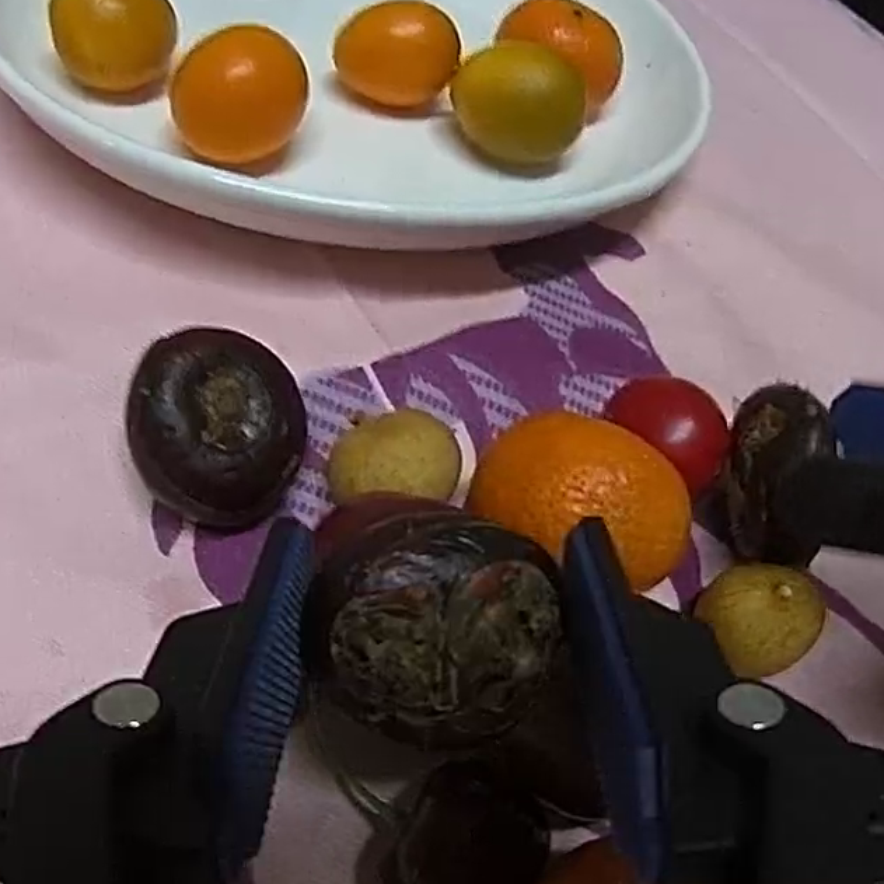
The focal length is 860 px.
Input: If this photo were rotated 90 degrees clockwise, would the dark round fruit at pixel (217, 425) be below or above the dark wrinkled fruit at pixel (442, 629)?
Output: above
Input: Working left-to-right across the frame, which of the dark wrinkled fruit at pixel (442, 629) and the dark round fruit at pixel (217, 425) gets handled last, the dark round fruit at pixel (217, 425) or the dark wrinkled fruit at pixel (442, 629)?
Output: the dark wrinkled fruit
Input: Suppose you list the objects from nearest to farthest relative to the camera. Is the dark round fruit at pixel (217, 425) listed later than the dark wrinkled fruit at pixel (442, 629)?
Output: yes
